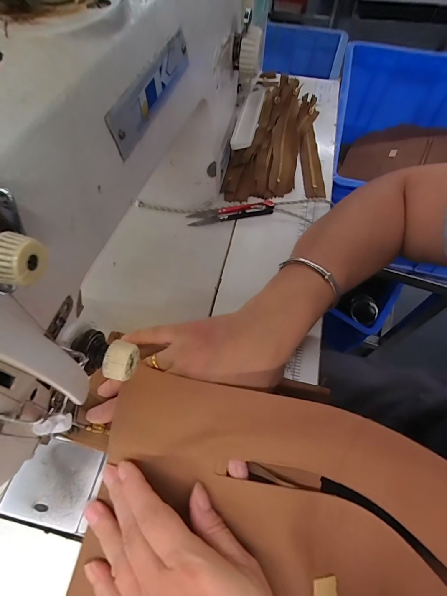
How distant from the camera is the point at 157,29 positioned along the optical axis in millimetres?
179

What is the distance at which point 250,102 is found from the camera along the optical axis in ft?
1.254

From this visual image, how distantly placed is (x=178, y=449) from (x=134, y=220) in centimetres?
25.9

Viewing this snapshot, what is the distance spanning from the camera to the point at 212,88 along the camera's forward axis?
0.279 m

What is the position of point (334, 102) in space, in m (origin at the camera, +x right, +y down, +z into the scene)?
(0.177, -0.311, 0.494)

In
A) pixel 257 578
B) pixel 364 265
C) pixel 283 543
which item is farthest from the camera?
pixel 364 265

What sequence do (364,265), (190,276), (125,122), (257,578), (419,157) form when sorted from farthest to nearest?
(419,157), (190,276), (364,265), (257,578), (125,122)

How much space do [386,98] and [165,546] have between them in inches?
38.61

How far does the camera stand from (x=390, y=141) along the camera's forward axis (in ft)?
2.473

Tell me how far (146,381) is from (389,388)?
13.62 inches

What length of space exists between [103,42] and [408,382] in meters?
0.494

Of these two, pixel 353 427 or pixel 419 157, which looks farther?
pixel 419 157

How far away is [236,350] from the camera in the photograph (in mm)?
245

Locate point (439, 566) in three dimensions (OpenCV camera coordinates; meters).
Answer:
(0.134, 0.166, 0.192)

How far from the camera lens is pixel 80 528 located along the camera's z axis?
231 millimetres

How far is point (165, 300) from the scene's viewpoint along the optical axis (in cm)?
32.3

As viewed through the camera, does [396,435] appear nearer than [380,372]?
Yes

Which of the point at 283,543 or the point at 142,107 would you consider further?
the point at 283,543

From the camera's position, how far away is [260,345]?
0.247 metres

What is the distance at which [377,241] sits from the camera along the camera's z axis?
302 millimetres

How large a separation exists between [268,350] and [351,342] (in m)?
0.661

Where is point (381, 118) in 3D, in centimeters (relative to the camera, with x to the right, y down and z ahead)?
(42.5, -48.4, 83.9)

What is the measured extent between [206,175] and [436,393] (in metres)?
0.399
